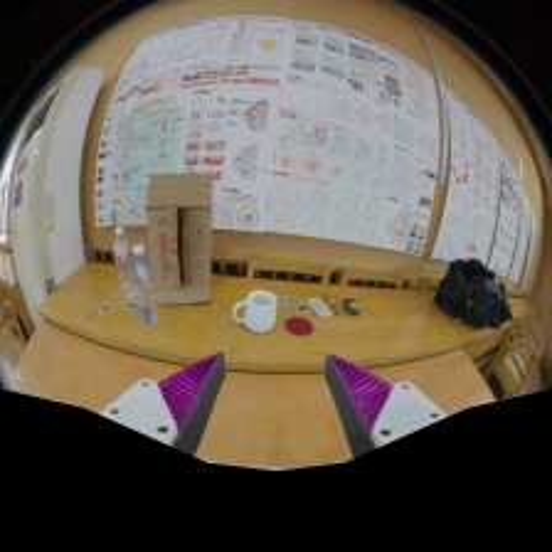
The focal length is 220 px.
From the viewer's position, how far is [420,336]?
64.6cm

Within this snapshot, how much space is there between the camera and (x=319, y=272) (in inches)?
36.53

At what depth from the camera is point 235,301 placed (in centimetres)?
72.3

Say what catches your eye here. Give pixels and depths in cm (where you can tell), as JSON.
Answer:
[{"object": "clear water bottle", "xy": [141, 272]}, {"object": "white mug", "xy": [257, 311], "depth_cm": 55.7}, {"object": "brown cardboard box", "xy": [178, 235], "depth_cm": 68.3}, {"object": "long wooden table", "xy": [272, 346], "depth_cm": 55.5}, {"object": "dark bag", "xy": [471, 294]}]

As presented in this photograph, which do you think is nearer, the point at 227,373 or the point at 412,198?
the point at 227,373

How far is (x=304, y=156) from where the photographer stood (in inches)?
28.82

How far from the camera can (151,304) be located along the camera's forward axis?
515 mm

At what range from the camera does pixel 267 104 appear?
62.7cm

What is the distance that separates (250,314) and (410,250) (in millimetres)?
863

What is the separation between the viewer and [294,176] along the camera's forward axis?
76.4 cm

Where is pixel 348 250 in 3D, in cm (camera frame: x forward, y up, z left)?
(93.4, 11.3, -32.7)

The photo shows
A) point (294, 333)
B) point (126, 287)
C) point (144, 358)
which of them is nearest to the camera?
point (144, 358)

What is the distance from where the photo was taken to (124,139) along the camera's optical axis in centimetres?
60.4

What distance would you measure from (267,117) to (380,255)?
2.611 ft

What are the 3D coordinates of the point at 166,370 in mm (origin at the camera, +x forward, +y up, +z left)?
(453, -241, 277)

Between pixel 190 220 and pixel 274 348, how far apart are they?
1.573 feet

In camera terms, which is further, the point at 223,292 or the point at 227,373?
the point at 223,292

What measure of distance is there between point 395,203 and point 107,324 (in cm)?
119.7
